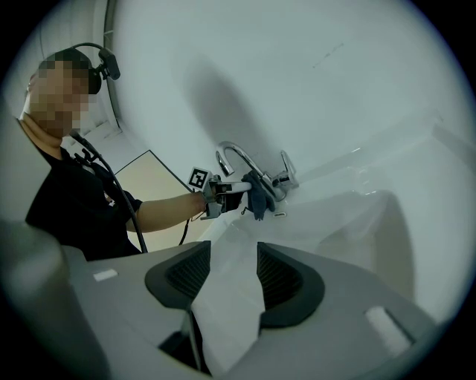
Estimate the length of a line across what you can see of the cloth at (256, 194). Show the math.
Actual span ≈ 6.1 cm
Edge pixels: (248, 200), (265, 189)
Span in the image = √((265 − 248)² + (200 − 189)²) = 20 px
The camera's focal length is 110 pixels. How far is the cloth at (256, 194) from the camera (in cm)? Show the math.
Distance = focal length × actual span ÷ span in the image = 110 × 6.1 ÷ 20 = 33.5 cm
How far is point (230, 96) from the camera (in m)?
0.297
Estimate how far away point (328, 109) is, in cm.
18.4
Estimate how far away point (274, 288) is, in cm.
6.4
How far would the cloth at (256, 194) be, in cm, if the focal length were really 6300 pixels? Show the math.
Distance = focal length × actual span ÷ span in the image = 6300 × 6.1 ÷ 20 = 1921.5 cm
